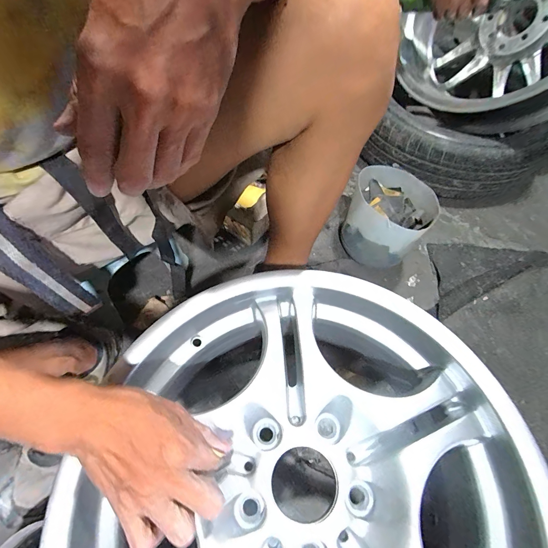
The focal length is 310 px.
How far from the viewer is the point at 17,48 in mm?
181

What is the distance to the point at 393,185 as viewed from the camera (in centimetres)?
66.6

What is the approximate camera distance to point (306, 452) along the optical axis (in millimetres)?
478

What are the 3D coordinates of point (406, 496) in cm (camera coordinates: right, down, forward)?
(12.8, 21.6, 29.9)

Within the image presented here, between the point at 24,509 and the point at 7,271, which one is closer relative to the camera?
the point at 7,271

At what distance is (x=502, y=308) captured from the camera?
65.0 cm

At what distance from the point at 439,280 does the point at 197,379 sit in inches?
21.40

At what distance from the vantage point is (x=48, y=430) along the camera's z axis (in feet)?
0.79

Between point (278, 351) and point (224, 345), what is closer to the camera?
point (278, 351)

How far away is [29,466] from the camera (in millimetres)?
436

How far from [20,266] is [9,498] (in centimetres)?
37.4

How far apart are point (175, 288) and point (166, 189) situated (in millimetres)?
227

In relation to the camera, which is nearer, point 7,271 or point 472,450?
point 7,271

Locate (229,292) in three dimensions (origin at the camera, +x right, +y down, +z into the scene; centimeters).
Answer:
(-5.8, 2.5, 40.4)

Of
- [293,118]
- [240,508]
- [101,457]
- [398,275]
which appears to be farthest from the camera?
[398,275]

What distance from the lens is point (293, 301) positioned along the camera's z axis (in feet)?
1.37

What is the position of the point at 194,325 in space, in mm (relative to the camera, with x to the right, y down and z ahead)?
(-107, 69, 412)

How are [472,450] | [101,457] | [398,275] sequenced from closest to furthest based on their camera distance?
1. [101,457]
2. [472,450]
3. [398,275]

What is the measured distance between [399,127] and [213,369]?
719mm

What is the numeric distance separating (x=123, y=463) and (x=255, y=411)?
13.6 centimetres

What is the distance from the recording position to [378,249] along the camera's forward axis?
624 mm

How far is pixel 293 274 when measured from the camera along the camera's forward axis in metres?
0.42

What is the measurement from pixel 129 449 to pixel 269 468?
0.15m
